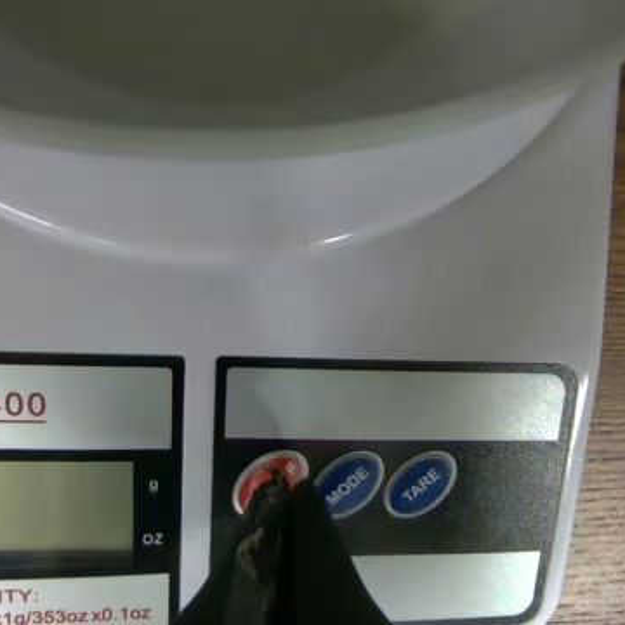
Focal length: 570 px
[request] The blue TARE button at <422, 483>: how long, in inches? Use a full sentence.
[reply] The real-world length of the blue TARE button at <422, 483> comes to approximately 0.6 in.
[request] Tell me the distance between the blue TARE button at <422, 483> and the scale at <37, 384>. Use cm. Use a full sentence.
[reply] A straight line from the blue TARE button at <422, 483> to the scale at <37, 384> would be 7.2 cm long.
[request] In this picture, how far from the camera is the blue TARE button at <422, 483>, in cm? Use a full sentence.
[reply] Seen from the camera, the blue TARE button at <422, 483> lies at a depth of 10.8 cm.
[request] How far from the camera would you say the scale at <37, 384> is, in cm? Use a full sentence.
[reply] Looking through the camera, the scale at <37, 384> is about 9.5 cm away.
